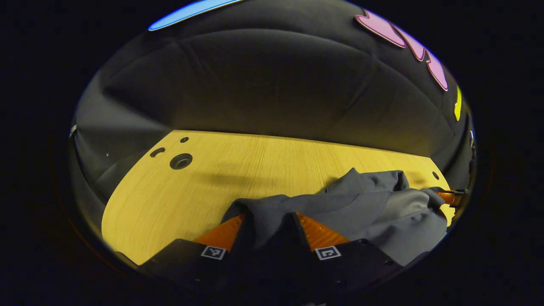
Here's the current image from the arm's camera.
Prompt: Let me know the depth of the dark grey collared cloth garment at pixel (361,212). Measure in cm.
Response: 14.9 centimeters

Prompt: Let me know the depth of the point at (174,230). Measure in cm.
Response: 12.5 centimeters

Prompt: Let me know the depth of the pale wooden tabletop at pixel (178,199). Measure in cm.
Response: 17.0 centimeters

Prompt: Let me know the depth of the point at (265,254). Measure in cm.
Response: 10.3 centimeters

Prompt: Let me know the depth of the point at (281,117). Measure in cm.
Response: 25.5 centimeters

Prompt: Let me know the depth of the point at (160,163). Measure in cm.
Response: 22.4 centimeters

Prompt: Depth-wise, which is further back, the point at (301,126) or the point at (260,201)?
Response: the point at (301,126)

Prompt: How far does the camera sit from the point at (238,135) (cm)?
Response: 30.9 centimeters

